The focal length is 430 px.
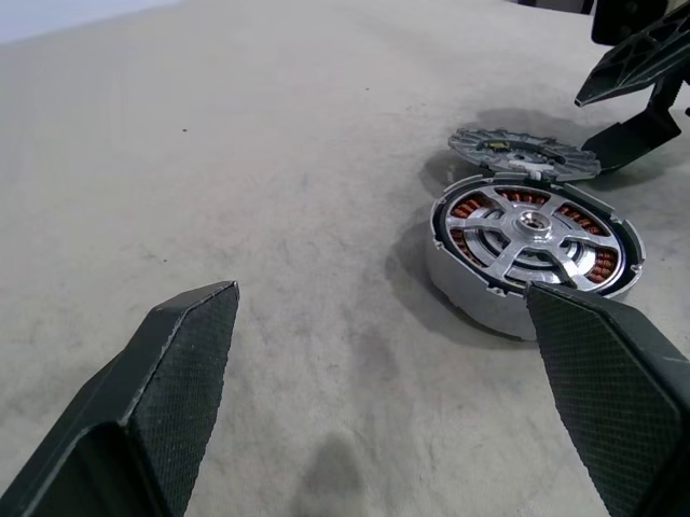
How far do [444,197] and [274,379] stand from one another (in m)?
0.127

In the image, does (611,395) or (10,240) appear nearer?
(611,395)

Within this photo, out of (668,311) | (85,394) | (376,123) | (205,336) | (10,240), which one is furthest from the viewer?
(376,123)

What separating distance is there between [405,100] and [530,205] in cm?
20.4

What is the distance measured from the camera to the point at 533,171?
0.245 meters

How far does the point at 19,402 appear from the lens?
17.3 centimetres

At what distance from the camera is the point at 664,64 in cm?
20.1

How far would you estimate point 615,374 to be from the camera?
0.069m

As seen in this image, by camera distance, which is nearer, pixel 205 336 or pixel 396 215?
pixel 205 336

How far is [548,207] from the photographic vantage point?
0.221 metres

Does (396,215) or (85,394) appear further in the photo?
(396,215)

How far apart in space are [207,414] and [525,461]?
129 mm

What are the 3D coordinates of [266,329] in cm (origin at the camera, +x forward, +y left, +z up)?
(20.1, 3.9, -3.3)

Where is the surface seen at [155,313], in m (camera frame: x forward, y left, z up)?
(0.076, 0.035, -0.010)

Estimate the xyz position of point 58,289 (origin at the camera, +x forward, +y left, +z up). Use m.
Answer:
(0.221, 0.154, -0.016)

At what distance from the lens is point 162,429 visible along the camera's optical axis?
0.064m

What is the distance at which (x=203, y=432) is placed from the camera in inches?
3.13

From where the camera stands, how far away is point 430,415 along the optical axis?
170mm

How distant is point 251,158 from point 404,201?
4.82 inches

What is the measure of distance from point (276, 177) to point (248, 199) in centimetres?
3.0

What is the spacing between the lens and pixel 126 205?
10.87 inches

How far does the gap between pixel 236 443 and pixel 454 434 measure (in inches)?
3.33

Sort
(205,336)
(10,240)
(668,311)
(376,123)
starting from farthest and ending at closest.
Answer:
1. (376,123)
2. (10,240)
3. (668,311)
4. (205,336)
